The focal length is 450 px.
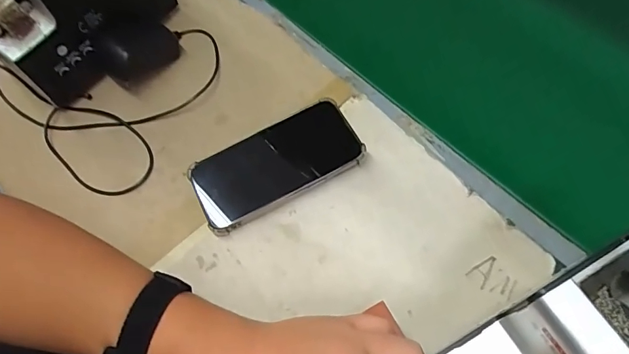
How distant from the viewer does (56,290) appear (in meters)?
0.284

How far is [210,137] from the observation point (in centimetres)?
47.4

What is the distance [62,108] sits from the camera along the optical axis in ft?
1.659

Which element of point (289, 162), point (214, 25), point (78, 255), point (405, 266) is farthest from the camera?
point (214, 25)

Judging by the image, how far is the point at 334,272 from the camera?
40.0 cm

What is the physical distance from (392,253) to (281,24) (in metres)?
0.291

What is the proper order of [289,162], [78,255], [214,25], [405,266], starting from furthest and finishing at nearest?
[214,25]
[289,162]
[405,266]
[78,255]

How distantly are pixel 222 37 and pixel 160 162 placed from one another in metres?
0.163

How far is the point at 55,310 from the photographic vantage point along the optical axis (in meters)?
0.283

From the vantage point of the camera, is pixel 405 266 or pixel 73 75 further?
pixel 73 75

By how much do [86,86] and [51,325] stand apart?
1.006ft

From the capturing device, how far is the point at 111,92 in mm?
508

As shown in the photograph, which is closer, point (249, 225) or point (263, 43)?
point (249, 225)

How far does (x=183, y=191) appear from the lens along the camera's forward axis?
446 mm

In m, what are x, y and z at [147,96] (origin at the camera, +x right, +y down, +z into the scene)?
(-0.185, -0.089, 0.502)

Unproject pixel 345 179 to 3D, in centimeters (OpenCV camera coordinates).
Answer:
(3.0, 0.3, 43.2)

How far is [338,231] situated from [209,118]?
191mm

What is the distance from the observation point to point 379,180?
43.1 cm

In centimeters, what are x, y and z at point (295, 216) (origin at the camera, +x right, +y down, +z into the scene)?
(-1.8, 3.7, 42.5)

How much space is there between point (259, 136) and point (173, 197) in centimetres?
10.4

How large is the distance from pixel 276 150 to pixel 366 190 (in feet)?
0.331

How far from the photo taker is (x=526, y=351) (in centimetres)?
28.4

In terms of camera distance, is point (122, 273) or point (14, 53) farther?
point (14, 53)
